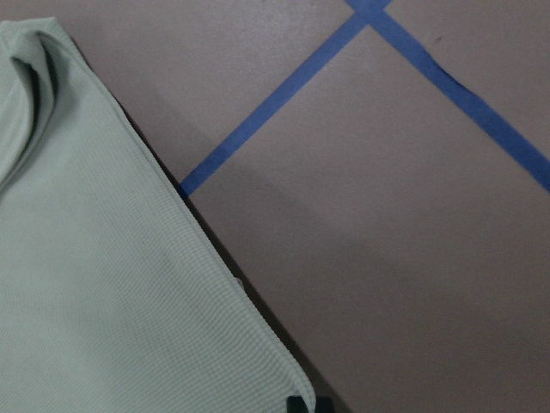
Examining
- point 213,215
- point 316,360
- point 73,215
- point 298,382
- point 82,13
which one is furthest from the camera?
point 82,13

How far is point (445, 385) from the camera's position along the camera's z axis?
18.3 centimetres

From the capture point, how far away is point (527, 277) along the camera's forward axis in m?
0.177

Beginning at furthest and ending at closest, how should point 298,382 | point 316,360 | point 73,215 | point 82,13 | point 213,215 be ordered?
point 82,13 > point 73,215 > point 213,215 > point 316,360 > point 298,382

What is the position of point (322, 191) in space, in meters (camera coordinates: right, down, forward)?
(0.025, -0.007, 0.209)

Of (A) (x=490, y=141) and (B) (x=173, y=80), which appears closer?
(A) (x=490, y=141)

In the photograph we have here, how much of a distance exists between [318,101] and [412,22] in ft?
0.201

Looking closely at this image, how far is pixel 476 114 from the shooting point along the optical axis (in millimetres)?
190

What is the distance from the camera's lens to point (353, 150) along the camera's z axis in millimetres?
207

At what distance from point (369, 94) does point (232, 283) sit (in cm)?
12.0

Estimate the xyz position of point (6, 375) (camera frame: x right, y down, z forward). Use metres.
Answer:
(-0.175, 0.110, 0.255)

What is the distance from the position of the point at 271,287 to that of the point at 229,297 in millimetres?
25

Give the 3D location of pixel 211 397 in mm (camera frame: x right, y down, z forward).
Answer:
(-32, 97, 200)

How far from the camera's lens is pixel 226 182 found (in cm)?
22.6

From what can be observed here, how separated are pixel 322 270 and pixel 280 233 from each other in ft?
0.098

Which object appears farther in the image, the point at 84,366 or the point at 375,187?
the point at 84,366

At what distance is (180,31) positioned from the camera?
0.810ft

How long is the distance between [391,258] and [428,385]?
0.060 metres

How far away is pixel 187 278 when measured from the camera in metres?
0.210

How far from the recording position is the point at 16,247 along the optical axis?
0.265 metres

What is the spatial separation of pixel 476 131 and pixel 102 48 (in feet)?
0.767

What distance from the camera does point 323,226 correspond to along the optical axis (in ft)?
0.679
